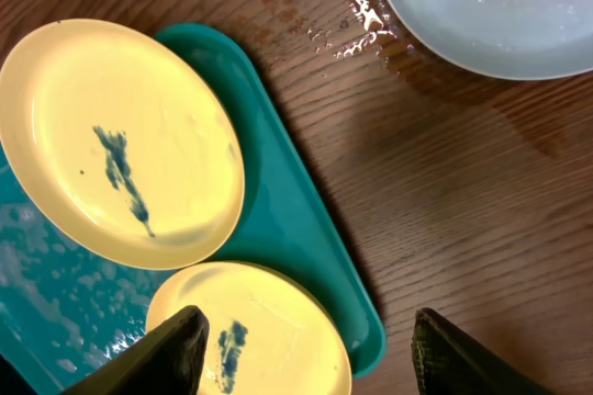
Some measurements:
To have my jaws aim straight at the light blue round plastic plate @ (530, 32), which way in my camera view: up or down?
Go up to aim at the light blue round plastic plate @ (530, 32).
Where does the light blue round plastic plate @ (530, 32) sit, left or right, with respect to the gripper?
Right, I think.
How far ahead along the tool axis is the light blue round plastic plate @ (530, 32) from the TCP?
Looks like 149mm.
